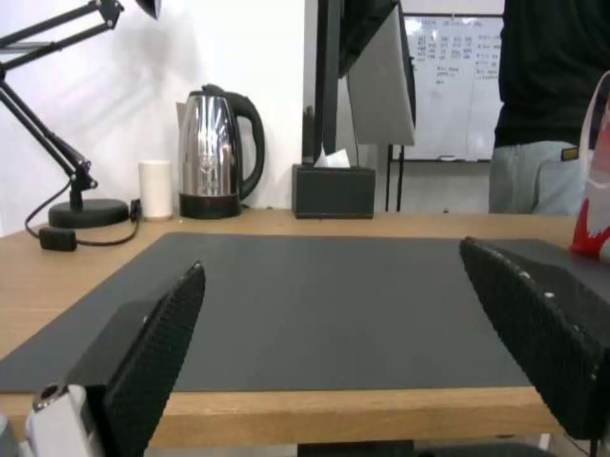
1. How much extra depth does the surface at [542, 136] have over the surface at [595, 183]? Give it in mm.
600 millimeters
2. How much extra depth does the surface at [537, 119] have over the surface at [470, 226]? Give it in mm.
326 millimeters
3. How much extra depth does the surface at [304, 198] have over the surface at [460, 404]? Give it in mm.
511 millimeters
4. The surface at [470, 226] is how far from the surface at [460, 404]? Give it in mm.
596 millimeters
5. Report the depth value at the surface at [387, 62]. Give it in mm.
1602 millimeters
